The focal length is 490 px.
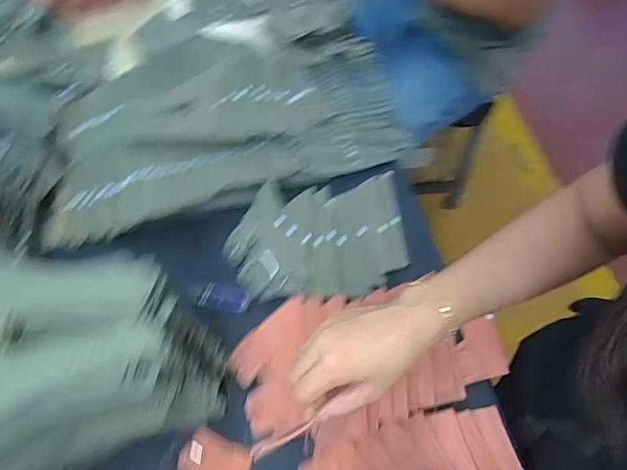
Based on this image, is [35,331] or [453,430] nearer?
[35,331]

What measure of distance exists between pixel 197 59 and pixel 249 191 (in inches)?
15.69

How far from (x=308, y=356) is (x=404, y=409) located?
220 millimetres

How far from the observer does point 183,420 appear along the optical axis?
583mm

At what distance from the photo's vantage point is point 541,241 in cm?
42.7

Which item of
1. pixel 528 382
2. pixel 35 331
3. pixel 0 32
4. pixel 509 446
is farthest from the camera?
pixel 0 32

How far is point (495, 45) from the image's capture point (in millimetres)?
1003

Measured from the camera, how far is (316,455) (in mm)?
555

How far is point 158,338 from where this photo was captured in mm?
396

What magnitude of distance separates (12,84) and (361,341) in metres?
0.769

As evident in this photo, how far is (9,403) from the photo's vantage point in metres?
0.362

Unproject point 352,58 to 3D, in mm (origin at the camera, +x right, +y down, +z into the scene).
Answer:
(66, -299, 833)

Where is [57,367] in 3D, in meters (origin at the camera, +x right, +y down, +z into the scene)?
(-0.194, 0.100, 0.376)

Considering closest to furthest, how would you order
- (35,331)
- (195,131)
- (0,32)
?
1. (35,331)
2. (195,131)
3. (0,32)

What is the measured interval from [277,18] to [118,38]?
12.42 inches

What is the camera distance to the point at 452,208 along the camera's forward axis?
1635 millimetres

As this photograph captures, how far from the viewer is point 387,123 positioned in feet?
2.607

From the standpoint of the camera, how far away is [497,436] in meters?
0.562

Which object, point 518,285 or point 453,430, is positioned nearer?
point 518,285

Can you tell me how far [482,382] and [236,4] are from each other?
831 mm

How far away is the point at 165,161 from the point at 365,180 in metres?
0.308

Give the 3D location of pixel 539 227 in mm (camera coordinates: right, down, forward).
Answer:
(199, -7, 433)
